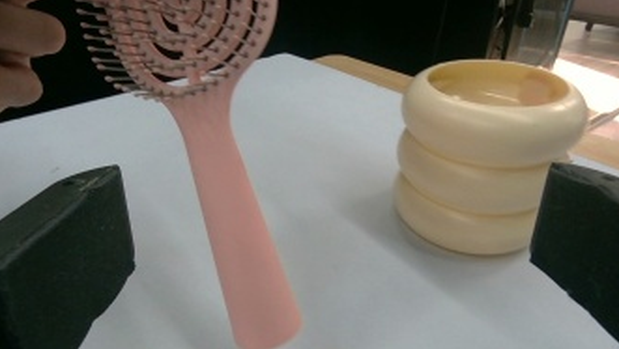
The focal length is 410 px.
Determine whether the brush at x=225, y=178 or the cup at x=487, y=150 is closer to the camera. brush
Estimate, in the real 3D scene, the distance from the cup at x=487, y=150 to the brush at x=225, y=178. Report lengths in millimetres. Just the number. 140
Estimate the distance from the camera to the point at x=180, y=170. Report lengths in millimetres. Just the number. 359
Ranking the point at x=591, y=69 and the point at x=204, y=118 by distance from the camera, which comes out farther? point at x=591, y=69
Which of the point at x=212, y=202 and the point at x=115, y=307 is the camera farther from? point at x=115, y=307
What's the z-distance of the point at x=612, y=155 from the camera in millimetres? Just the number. 391
